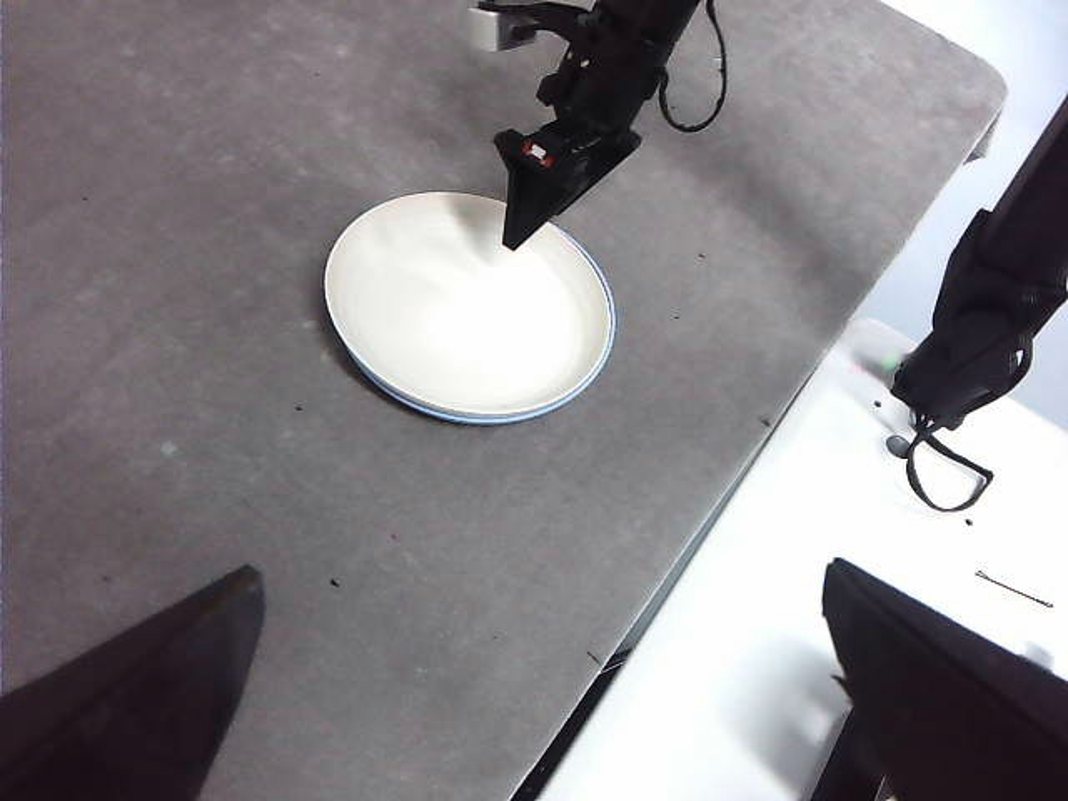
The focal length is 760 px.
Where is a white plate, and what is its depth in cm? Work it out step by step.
Position in the image: (468, 309)
Endpoints: (332, 248), (599, 370)
Size in pixels = √((599 − 332)² + (370 − 248)²) = 294 px
Real size ≈ 20.7 cm
Distance from the camera = focal length × real size / size in pixels = 760 × 20.7 / 294 = 53.5 cm
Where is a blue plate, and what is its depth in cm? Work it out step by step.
Position in the image: (596, 354)
Endpoints: (333, 249), (599, 370)
Size in pixels = √((599 − 333)² + (370 − 249)²) = 292 px
Real size ≈ 20.6 cm
Distance from the camera = focal length × real size / size in pixels = 760 × 20.6 / 292 = 53.6 cm
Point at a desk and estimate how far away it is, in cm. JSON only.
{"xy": [202, 251], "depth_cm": 55.4}
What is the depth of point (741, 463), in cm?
53.7
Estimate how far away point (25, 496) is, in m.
0.442
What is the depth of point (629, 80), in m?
0.476
